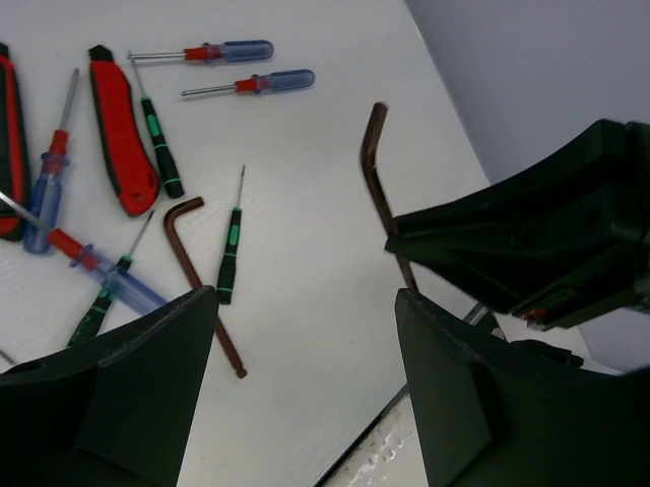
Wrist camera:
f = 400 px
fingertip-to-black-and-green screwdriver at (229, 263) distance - 249 millimetres
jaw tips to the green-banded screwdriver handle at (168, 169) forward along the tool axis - 204 millimetres
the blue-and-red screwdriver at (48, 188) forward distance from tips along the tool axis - 151 millimetres
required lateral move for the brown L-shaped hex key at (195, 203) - Left
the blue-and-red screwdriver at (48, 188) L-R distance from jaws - Left: 210 millimetres
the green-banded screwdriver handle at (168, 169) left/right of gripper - Left
